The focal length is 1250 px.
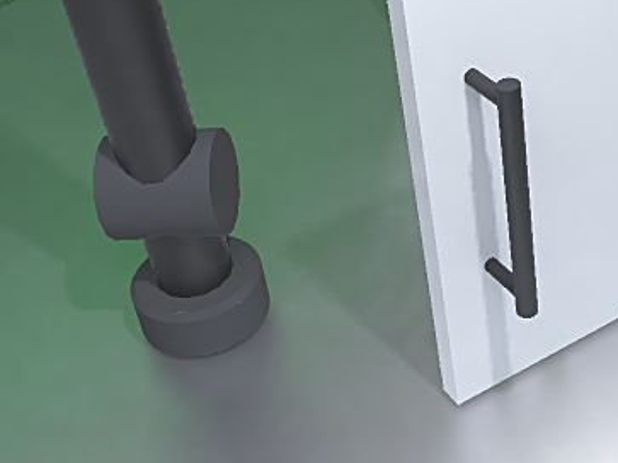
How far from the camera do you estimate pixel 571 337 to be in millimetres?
685

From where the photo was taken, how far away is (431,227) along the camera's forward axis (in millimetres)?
594

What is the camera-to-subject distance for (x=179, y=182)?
2.195 feet

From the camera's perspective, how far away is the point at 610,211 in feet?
2.124

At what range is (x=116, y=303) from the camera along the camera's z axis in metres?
0.785

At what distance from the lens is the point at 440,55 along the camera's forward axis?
540 mm

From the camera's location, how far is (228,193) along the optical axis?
0.701 meters
